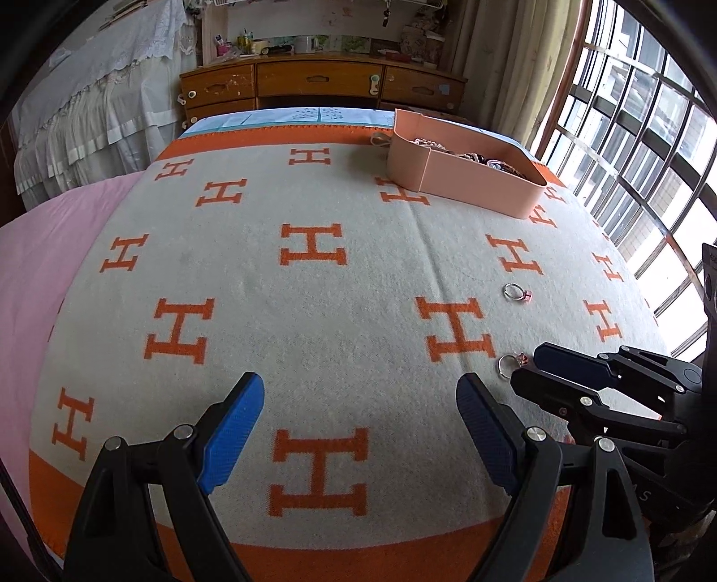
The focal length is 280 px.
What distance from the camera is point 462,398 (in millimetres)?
106

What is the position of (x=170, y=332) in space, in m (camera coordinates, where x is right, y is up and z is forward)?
(-0.115, -0.018, 0.141)

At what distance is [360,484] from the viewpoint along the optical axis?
109mm

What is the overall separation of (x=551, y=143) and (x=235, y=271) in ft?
3.644

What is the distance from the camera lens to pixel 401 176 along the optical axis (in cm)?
24.3

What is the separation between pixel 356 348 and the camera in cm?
14.9

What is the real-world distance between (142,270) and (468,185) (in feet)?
0.968

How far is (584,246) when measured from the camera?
0.245 meters

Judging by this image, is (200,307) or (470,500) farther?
(200,307)

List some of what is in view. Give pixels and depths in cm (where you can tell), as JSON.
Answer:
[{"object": "pink sheet", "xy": [40, 278]}, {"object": "wooden dresser", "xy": [323, 85], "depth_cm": 81.3}]

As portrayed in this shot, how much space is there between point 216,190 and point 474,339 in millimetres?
256

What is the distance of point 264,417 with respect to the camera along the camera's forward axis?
0.402 feet

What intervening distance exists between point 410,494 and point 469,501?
33 mm

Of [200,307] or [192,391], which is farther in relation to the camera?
[200,307]

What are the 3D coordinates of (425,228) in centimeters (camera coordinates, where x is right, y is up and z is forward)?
(5.6, 6.2, 21.6)

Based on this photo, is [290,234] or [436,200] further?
[436,200]

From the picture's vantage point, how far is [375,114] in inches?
15.82

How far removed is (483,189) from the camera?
0.232 meters
